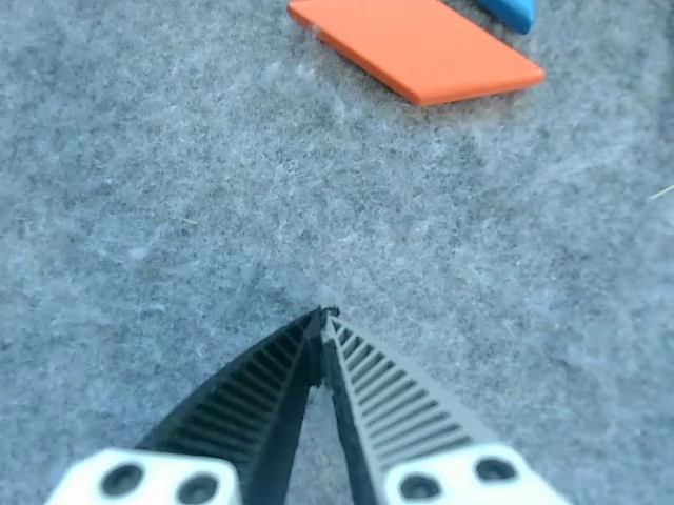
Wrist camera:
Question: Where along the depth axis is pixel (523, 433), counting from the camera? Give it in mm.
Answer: ~129 mm

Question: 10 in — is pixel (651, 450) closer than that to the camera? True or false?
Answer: True

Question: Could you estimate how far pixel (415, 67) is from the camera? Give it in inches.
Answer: ~5.2 in

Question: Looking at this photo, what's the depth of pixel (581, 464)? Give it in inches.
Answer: ~5.0 in

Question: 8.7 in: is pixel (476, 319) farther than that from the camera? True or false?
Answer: False

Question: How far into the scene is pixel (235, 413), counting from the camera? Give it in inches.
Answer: ~3.6 in

